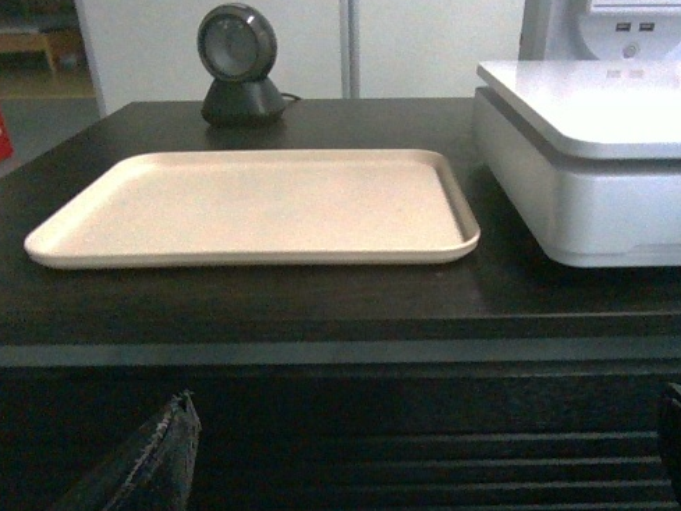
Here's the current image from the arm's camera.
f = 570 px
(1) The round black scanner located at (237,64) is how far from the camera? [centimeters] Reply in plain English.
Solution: In this image, the depth of the round black scanner located at (237,64) is roughly 68.6 centimetres.
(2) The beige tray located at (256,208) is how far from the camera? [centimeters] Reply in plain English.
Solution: In this image, the depth of the beige tray located at (256,208) is roughly 45.7 centimetres.
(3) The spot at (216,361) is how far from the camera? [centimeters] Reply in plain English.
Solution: In this image, the depth of the spot at (216,361) is roughly 32.2 centimetres.
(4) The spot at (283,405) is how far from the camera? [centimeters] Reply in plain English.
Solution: In this image, the depth of the spot at (283,405) is roughly 32.1 centimetres.
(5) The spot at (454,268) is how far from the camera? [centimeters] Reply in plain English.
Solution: In this image, the depth of the spot at (454,268) is roughly 35.5 centimetres.
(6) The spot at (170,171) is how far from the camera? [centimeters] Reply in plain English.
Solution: In this image, the depth of the spot at (170,171) is roughly 54.8 centimetres.
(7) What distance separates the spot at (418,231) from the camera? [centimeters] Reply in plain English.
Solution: The scene depth at the spot at (418,231) is 40.1 centimetres.
